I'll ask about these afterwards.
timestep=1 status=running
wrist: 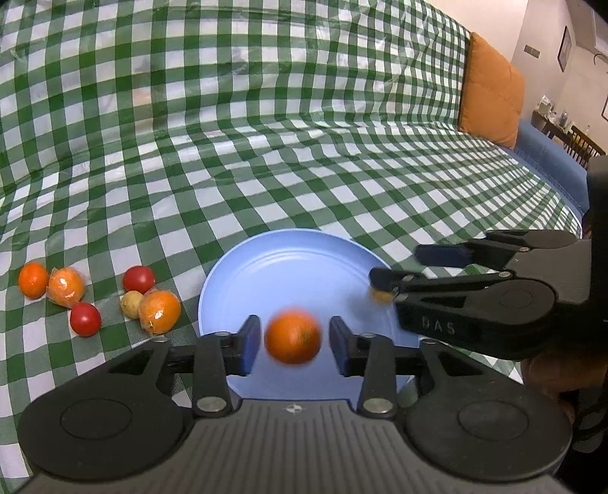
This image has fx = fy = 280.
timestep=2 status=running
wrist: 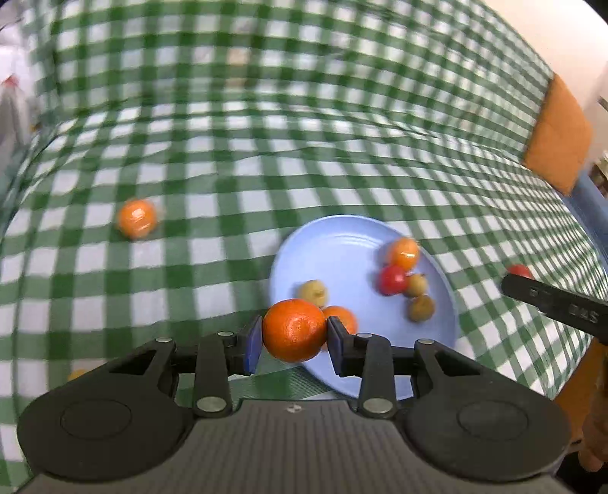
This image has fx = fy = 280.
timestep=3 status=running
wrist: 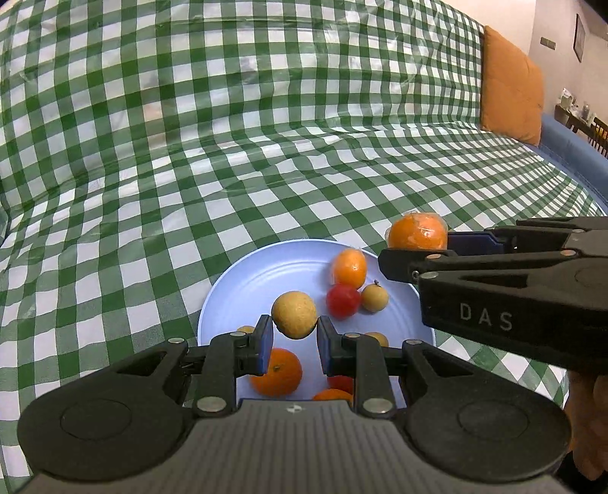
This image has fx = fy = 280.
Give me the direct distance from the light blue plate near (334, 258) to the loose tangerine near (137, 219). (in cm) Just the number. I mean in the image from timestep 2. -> 21
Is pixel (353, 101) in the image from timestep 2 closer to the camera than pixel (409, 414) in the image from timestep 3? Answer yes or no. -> no
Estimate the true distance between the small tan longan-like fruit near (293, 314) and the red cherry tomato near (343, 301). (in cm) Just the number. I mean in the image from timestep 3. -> 11
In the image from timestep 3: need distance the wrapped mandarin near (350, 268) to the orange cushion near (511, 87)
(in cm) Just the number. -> 106
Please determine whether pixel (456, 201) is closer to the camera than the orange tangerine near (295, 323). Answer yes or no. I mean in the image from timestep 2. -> no
